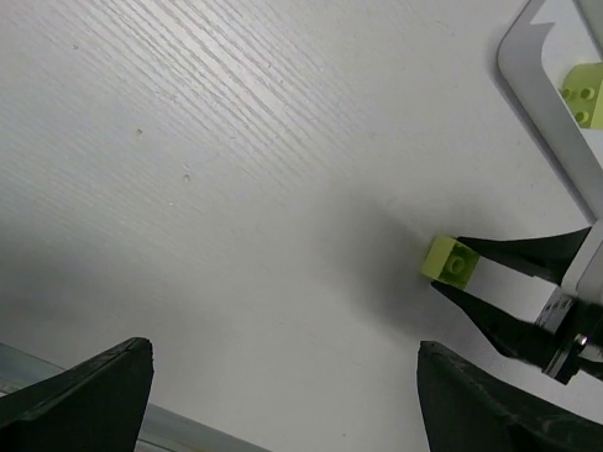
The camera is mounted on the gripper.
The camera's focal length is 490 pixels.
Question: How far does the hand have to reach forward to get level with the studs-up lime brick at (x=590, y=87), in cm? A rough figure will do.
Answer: 26

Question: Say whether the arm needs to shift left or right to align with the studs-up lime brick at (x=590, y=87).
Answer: right

